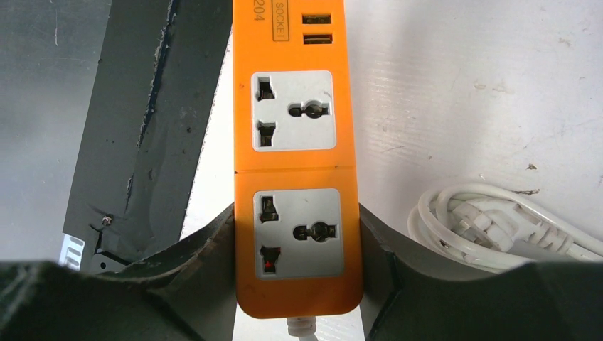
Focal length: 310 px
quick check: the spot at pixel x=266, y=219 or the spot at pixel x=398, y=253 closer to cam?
Closer: the spot at pixel x=398, y=253
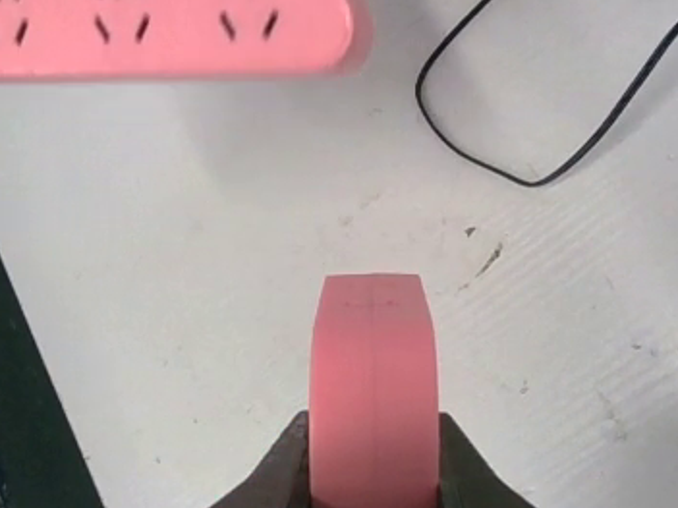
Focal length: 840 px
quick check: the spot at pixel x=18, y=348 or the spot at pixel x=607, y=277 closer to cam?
Closer: the spot at pixel x=607, y=277
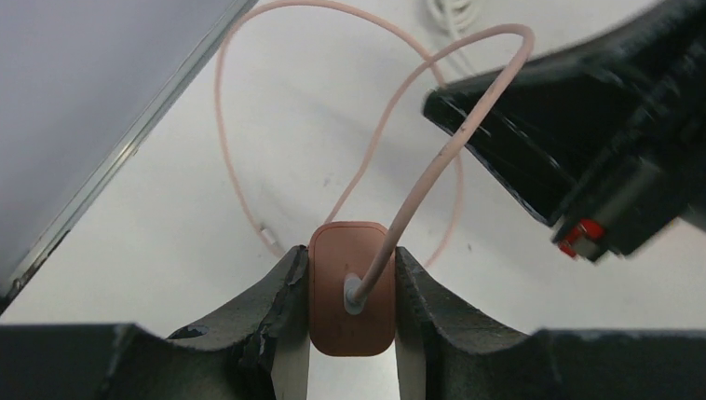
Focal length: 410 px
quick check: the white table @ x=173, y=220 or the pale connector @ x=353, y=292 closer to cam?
Closer: the pale connector
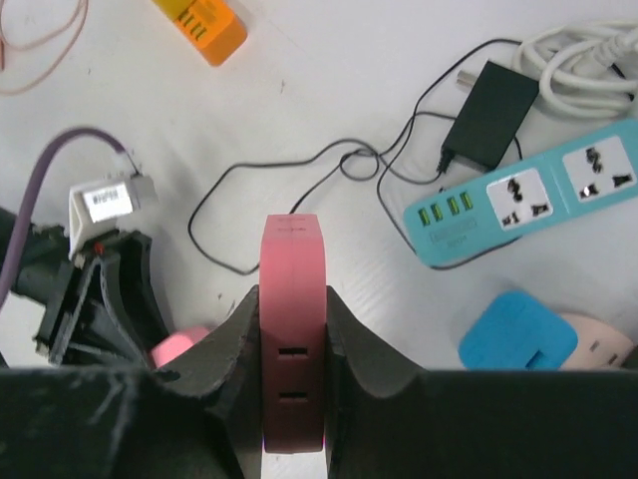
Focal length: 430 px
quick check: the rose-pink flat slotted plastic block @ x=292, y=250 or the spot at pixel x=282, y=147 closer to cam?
Closer: the rose-pink flat slotted plastic block @ x=292, y=250
